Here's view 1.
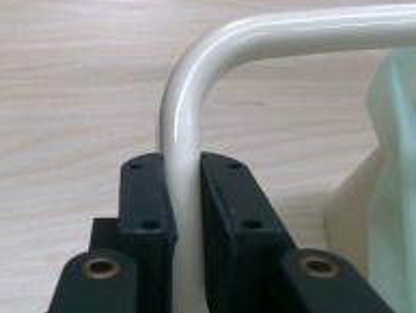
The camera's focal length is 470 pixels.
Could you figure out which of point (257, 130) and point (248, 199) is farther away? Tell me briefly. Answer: Point (257, 130).
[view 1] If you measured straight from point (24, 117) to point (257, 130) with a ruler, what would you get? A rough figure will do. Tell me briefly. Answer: About 16 centimetres.
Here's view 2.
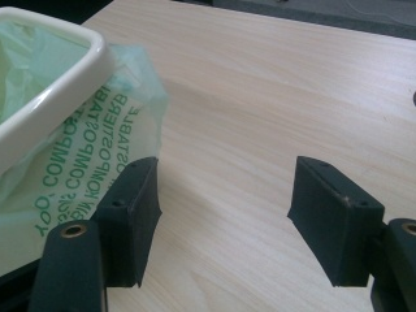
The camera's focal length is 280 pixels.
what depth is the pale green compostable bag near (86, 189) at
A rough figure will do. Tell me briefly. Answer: 17 centimetres, roughly.
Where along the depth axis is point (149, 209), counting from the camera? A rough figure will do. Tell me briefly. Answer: Its depth is about 8 centimetres.
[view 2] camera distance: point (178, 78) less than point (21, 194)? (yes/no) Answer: No
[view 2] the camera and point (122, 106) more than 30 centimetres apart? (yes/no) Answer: No
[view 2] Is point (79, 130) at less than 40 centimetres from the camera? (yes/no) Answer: Yes
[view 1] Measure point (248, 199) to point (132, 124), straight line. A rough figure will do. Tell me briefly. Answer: I get 24 centimetres.
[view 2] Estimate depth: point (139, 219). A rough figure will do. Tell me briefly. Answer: That's 8 centimetres.
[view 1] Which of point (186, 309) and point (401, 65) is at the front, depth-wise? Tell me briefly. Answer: Looks like point (186, 309).
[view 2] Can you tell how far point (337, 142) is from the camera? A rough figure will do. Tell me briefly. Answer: Somewhere near 27 centimetres.
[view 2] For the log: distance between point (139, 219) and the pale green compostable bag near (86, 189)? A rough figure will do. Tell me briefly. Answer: roughly 10 centimetres
